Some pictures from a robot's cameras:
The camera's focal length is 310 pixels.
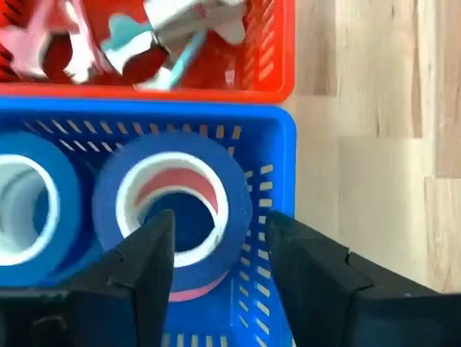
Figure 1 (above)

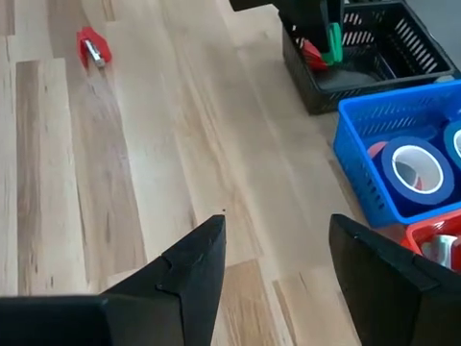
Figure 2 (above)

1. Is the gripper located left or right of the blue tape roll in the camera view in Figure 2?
Left
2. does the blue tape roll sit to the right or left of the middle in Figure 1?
Left
